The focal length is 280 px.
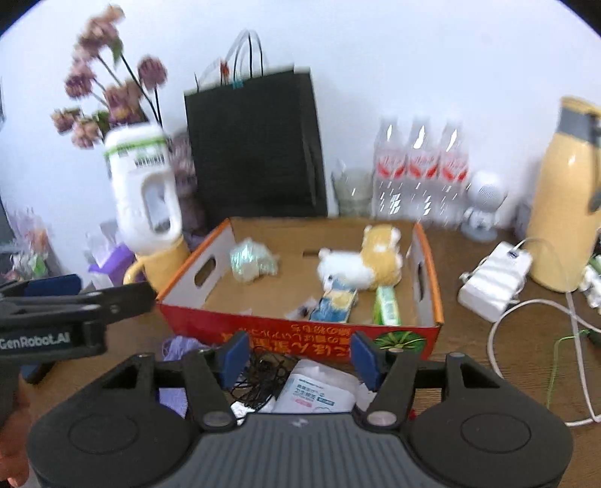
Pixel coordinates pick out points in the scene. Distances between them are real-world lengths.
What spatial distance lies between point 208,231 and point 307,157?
0.307 m

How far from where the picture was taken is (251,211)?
55.9 centimetres

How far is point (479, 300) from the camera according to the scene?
0.317m

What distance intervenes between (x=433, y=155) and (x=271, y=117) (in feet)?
0.998

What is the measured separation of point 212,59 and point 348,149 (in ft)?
1.238

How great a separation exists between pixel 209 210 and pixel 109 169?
264 millimetres

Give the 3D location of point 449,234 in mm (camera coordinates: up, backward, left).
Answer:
(72, -504, -297)

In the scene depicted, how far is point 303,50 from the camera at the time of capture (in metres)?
0.426

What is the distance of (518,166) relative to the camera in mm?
424

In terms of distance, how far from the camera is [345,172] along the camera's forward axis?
0.558m

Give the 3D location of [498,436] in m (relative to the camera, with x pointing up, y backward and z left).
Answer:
(-0.036, -0.041, -0.043)

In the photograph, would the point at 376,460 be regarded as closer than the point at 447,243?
Yes

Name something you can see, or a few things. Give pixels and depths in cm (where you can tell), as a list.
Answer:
- green pack [387, 304]: 29.5 cm
- white-and-yellow plush toy [361, 267]: 37.0 cm
- white charger [492, 278]: 32.8 cm
- blue-yellow packet [334, 304]: 33.7 cm
- shiny crumpled bag [252, 263]: 41.7 cm
- tangled black cable [263, 372]

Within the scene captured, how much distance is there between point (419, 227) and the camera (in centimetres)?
39.2

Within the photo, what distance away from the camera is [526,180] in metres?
0.432

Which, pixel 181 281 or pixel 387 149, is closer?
pixel 181 281

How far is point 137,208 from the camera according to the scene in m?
0.370

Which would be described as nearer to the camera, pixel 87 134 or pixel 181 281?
pixel 181 281
